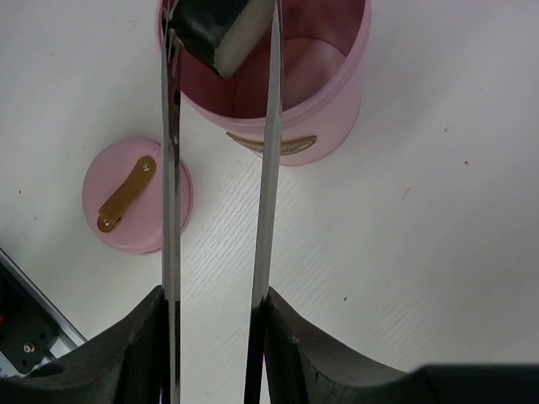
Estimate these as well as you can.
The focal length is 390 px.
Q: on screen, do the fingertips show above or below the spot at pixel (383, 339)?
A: Above.
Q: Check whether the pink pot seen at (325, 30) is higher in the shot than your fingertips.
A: Yes.
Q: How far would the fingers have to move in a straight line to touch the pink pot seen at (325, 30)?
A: 251 millimetres.
